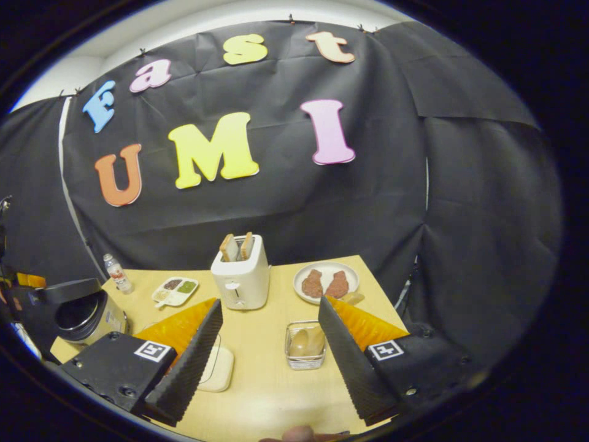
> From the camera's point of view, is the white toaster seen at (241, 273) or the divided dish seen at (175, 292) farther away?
divided dish
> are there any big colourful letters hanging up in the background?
yes, there are
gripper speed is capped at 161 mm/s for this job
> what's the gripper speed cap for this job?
161 mm/s
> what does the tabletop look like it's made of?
it looks like light-coloured wood or a wood-look laminate.
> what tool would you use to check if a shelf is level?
a spirit level
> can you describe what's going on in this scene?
a gripper with two black and orange fingers is reaching over a light table set with food and kitchen items, including a toaster, a plate, a divided dish and a small bottle. behind it, black sheeting is hung up with bright letters on it.
